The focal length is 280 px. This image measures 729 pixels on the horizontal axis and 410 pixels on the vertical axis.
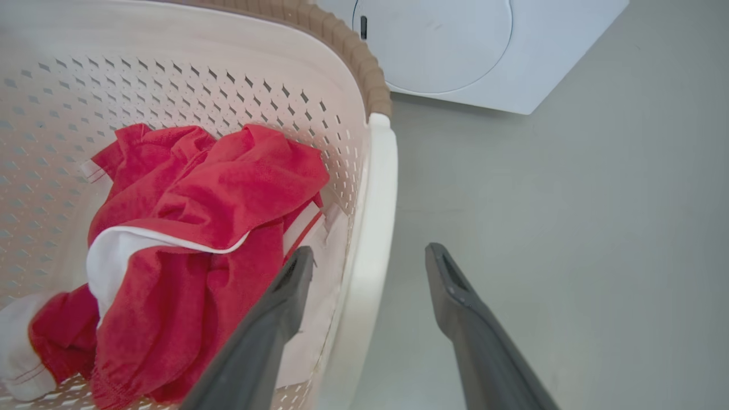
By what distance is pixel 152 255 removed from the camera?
0.137 meters

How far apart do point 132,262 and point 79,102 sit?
0.158 metres

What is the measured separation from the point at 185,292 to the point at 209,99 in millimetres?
130

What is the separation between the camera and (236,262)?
0.497 feet

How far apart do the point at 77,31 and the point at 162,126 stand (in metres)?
0.077

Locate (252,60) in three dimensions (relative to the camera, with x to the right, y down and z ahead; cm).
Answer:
(-6.5, -8.4, 16.0)

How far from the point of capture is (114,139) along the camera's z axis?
9.12 inches

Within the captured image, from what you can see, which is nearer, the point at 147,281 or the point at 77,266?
the point at 147,281

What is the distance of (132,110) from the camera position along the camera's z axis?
21.0 cm

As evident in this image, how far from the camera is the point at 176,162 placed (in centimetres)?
21.4

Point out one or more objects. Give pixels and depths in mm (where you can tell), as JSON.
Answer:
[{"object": "basket wall", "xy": [171, 73], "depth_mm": 179}, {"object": "white washing machine", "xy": [455, 45]}]

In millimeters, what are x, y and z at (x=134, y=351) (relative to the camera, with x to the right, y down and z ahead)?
(-116, 74, 136)

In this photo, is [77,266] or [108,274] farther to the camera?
[77,266]

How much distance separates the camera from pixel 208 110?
203 mm

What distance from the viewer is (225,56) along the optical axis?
0.162 metres

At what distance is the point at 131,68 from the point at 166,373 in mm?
190

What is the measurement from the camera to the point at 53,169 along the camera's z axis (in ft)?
0.713
